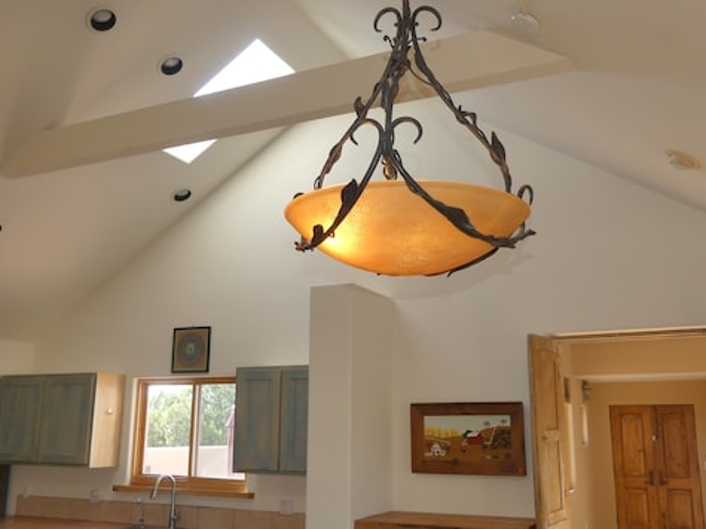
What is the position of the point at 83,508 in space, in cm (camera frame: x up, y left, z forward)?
(-207, 228, 589)

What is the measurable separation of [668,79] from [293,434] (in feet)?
11.0

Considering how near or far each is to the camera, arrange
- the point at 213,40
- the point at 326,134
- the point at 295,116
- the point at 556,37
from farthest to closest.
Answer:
the point at 326,134 > the point at 213,40 > the point at 295,116 > the point at 556,37

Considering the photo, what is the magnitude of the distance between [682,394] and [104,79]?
852cm

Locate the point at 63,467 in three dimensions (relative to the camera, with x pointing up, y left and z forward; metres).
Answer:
(-1.74, 2.48, 5.96)

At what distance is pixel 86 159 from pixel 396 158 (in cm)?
320

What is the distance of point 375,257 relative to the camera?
1.93 meters

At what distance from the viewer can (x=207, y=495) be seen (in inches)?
214

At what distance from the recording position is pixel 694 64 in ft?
7.64

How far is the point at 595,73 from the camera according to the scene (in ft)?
9.45

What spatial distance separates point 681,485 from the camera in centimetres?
929

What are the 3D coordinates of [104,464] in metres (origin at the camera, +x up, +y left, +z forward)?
(-1.64, 2.04, 5.71)

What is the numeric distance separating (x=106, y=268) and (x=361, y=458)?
313 cm

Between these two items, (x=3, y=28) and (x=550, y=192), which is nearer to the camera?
(x=3, y=28)

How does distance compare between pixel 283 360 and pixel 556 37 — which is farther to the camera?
pixel 283 360

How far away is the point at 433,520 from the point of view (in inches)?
166

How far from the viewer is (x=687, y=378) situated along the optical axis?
8950 millimetres

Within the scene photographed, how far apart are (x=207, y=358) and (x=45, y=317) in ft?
6.00

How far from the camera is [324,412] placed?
171 inches

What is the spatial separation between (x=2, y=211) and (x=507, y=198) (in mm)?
4285

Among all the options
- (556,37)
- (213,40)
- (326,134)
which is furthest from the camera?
(326,134)

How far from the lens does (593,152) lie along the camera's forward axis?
165 inches

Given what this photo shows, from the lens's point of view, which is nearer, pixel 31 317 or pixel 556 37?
pixel 556 37
